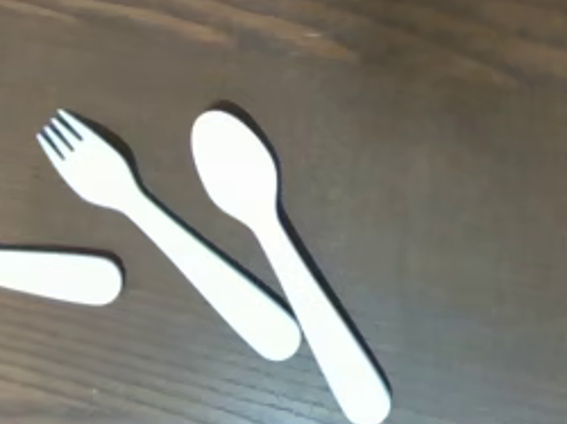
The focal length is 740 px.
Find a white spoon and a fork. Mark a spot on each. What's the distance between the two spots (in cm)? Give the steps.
White spoon: at (234, 159), depth ≈ 34.3 cm
Fork: at (87, 159), depth ≈ 34.7 cm
Gap across the image ≈ 7.0 cm
Depth gap = 34.7 − 34.3 = 0.4 cm
Total distance = √(gap across the image² + depth gap²) = √(7.0² + 0.4²) = 7.0 cm
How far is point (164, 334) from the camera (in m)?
0.35
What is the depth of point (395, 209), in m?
0.34
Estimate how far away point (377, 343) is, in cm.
34.1
